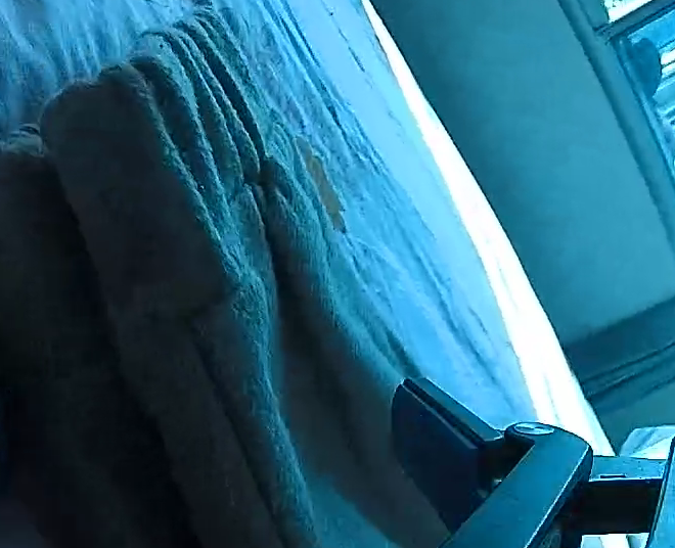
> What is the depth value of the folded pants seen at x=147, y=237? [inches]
4.6 in
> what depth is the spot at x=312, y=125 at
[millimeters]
437 mm
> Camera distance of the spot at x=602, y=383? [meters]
2.055 m
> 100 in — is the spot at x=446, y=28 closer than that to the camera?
yep
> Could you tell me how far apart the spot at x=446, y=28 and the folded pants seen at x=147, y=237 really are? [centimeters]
176.0 cm
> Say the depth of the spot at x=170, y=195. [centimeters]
11.7 cm
